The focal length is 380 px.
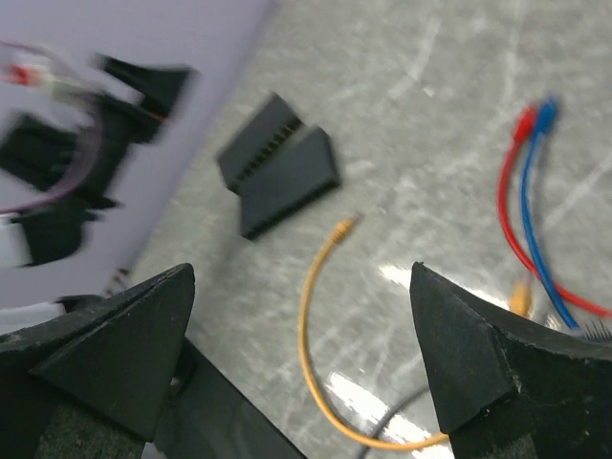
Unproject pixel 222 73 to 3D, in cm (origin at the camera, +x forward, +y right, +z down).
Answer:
(84.3, -20.4, -34.7)

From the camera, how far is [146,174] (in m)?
0.779

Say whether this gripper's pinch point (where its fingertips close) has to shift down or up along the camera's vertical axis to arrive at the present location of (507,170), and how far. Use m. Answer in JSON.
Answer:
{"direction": "up", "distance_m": 0.069}

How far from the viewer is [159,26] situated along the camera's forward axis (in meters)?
0.738

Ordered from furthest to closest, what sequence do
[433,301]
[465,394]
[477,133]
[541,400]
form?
[477,133] → [433,301] → [465,394] → [541,400]

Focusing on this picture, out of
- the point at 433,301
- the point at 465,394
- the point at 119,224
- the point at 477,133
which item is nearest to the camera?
the point at 465,394

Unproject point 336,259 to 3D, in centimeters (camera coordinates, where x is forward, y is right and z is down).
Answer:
(42.8, 2.6, 3.7)

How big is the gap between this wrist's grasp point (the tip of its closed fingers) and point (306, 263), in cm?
30.7

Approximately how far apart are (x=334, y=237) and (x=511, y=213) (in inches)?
7.31

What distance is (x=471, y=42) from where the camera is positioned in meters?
0.436

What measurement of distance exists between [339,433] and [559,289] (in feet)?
0.728

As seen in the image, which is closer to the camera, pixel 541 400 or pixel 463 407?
pixel 541 400

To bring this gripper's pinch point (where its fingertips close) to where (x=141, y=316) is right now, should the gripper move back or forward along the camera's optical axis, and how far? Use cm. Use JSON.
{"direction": "back", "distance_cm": 4.4}

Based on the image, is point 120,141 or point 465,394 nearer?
point 465,394

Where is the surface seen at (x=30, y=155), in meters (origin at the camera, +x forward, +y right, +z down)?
(0.392, -0.298, -0.076)

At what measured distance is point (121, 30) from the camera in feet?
2.291

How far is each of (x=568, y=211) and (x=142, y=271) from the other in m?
0.692

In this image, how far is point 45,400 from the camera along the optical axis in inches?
2.71

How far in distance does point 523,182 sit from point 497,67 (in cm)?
16.0

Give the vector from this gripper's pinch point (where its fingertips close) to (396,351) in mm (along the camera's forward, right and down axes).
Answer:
(189, 81, 94)

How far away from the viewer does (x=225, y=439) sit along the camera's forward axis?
41.6 cm

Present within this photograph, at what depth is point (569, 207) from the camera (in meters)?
0.298

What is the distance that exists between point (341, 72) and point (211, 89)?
0.378 meters

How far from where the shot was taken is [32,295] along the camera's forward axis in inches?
27.32

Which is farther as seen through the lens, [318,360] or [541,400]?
[318,360]

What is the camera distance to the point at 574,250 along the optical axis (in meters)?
0.283

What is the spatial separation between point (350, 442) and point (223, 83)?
0.769 meters
